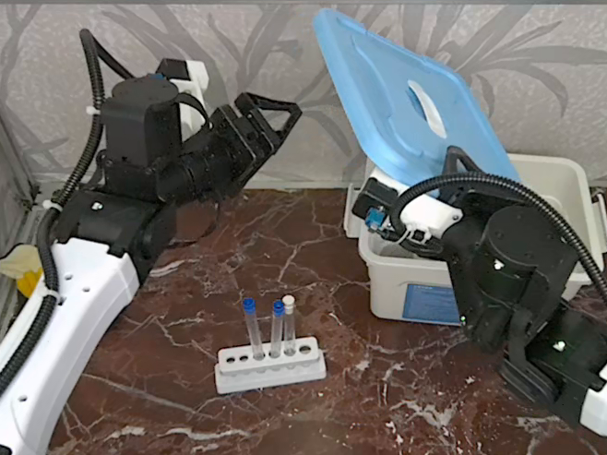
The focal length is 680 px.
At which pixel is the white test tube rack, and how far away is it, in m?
(240, 367), 0.966 m
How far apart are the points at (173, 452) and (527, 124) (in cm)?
79.6
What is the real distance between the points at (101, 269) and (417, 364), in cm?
59.9
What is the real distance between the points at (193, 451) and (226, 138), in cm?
47.2
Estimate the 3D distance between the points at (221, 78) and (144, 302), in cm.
38.5
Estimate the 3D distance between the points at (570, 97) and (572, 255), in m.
0.734
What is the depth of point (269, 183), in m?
1.283
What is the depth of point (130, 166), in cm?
58.5
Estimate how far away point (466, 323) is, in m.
0.578
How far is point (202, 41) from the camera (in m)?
1.064
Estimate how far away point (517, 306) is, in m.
0.540
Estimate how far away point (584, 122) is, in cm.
119.9
